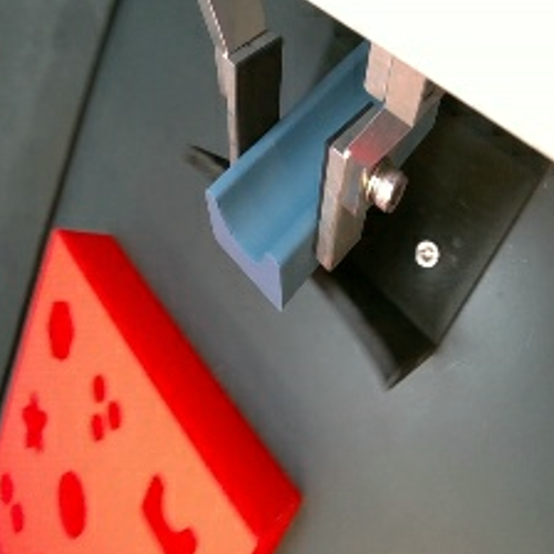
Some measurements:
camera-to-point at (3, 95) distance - 13.1 inches.
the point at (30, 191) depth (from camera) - 14.4 inches.
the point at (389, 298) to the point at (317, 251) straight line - 2.8 inches.
